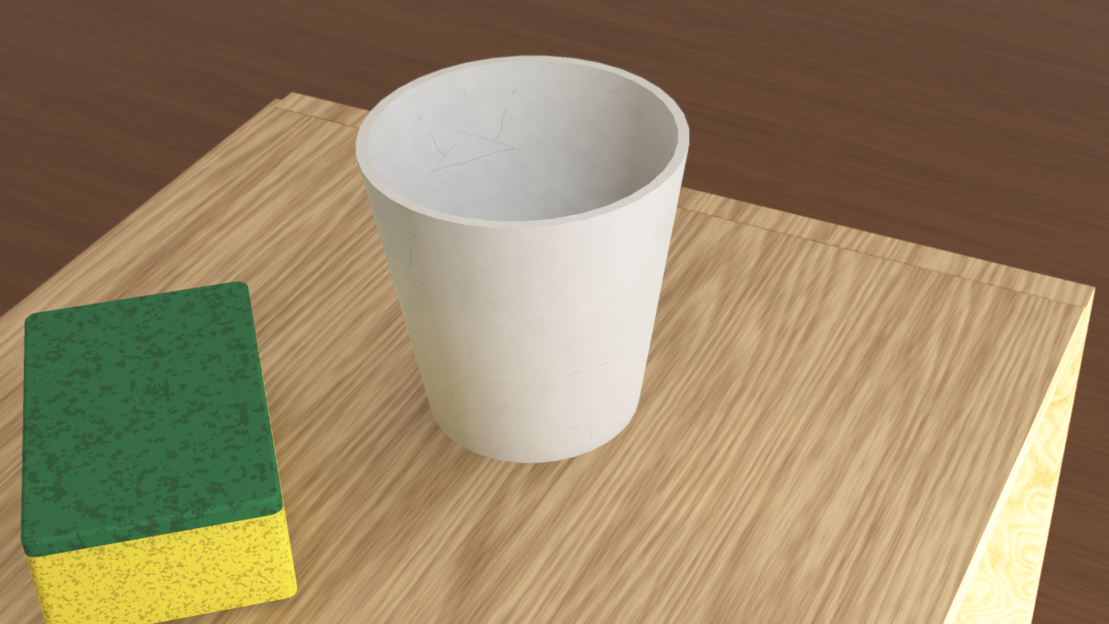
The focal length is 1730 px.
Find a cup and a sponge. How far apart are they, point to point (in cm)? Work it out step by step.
Cup: pixel (534, 292), depth ≈ 45.0 cm
Sponge: pixel (150, 461), depth ≈ 44.7 cm
Gap across the image ≈ 10.8 cm
Depth gap = 45.0 − 44.7 = 0.3 cm
Distance = √(gap across the image² + depth gap²) = √(10.8² + 0.3²) = 10.8 cm
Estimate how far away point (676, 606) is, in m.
0.451
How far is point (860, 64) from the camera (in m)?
2.003
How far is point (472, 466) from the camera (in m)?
0.498
